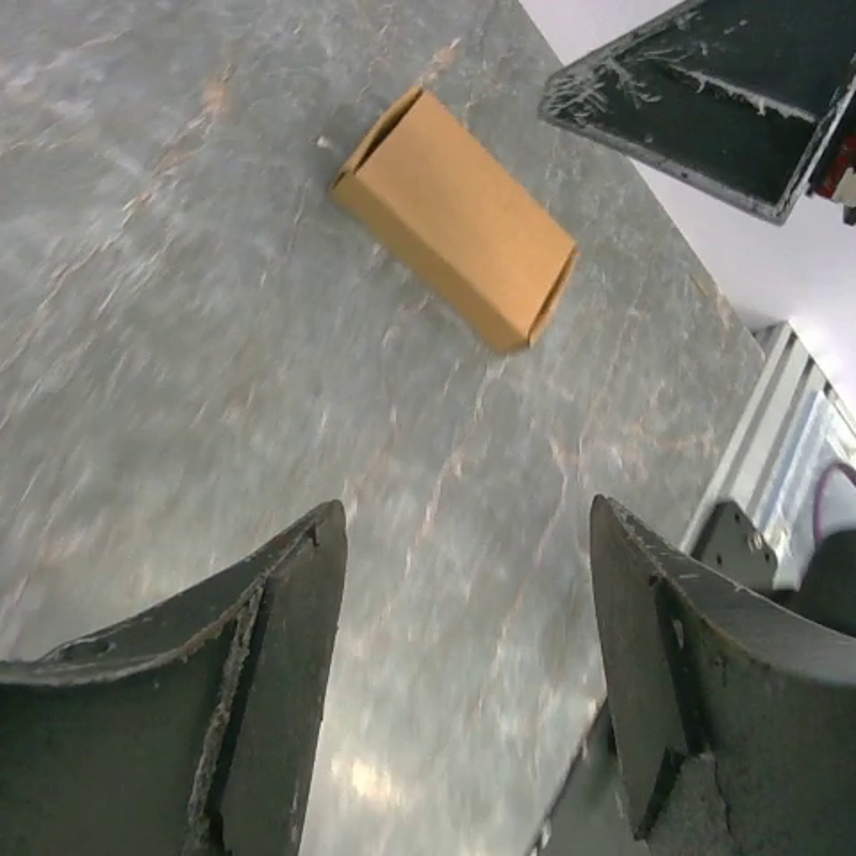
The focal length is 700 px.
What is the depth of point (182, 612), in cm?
8.8
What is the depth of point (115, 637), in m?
0.080
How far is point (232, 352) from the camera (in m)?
0.312
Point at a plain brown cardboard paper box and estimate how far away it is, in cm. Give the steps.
Pixel: (455, 218)
Endpoints: (368, 132), (553, 307)
Apparent size = sqrt((553 - 368)^2 + (307 - 132)^2) = 255 px
True size: about 13.8 cm
Distance = focal length * true size / apparent size = 700 * 13.8 / 255 = 37.9 cm
